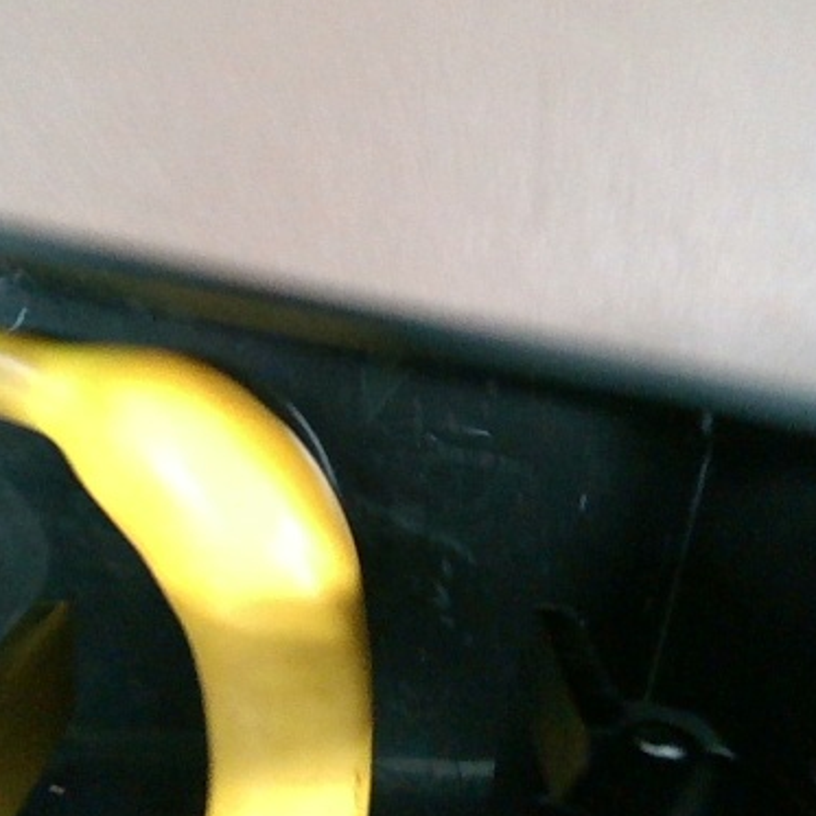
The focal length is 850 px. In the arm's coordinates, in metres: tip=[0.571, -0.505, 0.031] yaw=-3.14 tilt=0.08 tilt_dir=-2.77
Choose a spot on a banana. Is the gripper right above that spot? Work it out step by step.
Banana: pixel (230, 513)
Where the gripper would land: (299, 662)
Error right in the image ≈ -0.012 m
Error up in the image ≈ 0.031 m
Image right, in the arm's axes = (cos(yaw), sin(yaw)) = (cos(-3.14), sin(-3.14)) = (-1.000, -0.002)
Image up, in the arm's axes = (-sin(yaw), cos(yaw)) = (0.002, -1.000)
Move = error right × image right + error up × image up = -0.012 × (-1.000, -0.002) + 0.031 × (0.002, -1.000) = (0.012, -0.031) m
Goal = tip + move = (0.571, -0.505) + (0.012, -0.031) = (0.583, -0.536) m
Distance to move = √(0.012² + (-0.031)²) = 0.033 m
Lined up (within 0.02 m)? 0.033 ≥ 0.02, so no
